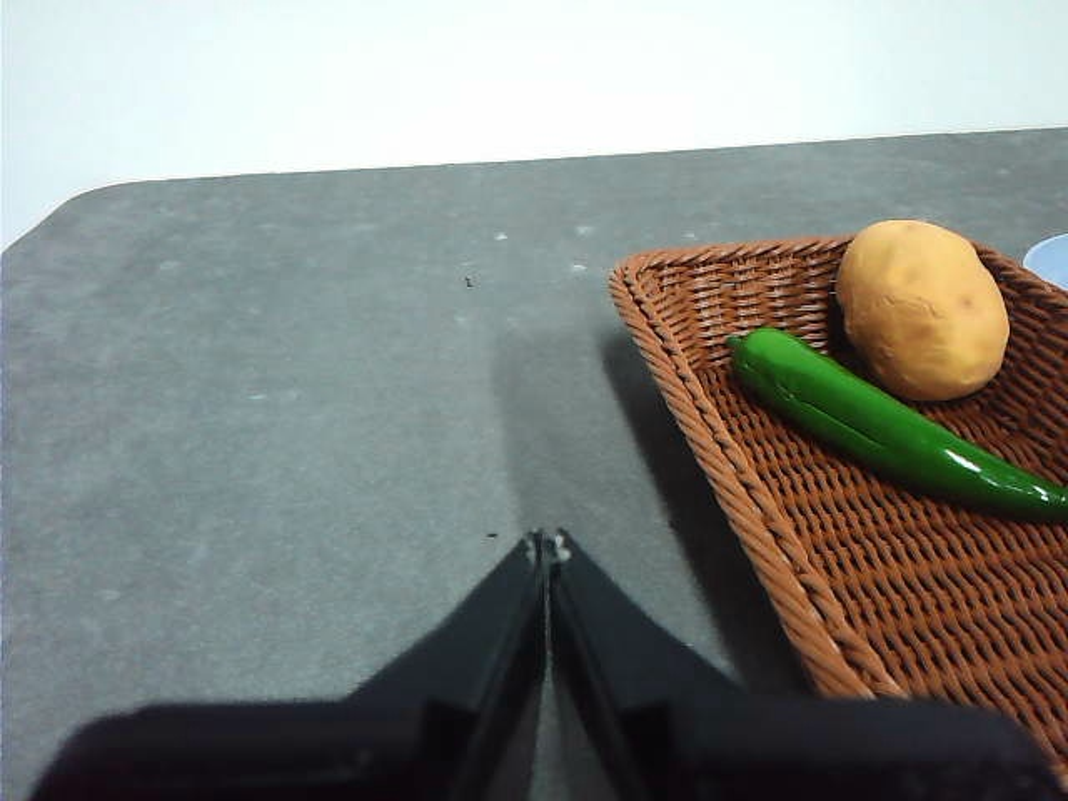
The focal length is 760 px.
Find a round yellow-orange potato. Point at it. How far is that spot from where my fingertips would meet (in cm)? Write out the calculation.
Where the fingertips would meet: pixel (552, 583), depth ≈ 12.3 cm
Round yellow-orange potato: pixel (921, 309), depth ≈ 33.1 cm
Forward = object depth - fingertip depth = 33.1 - 12.3 = 20.8 cm
Right of the fingertips ≈ 16.2 cm
Down from the fingertips ≈ -7.0 cm
Distance = √(forward² + right² + down²) = √(20.8² + 16.2² + (-7.0)²) = 27.3 cm
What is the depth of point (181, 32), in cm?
64.7
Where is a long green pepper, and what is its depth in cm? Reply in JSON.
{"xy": [876, 426], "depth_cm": 30.4}
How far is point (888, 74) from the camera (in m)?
0.750
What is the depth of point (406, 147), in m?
0.725
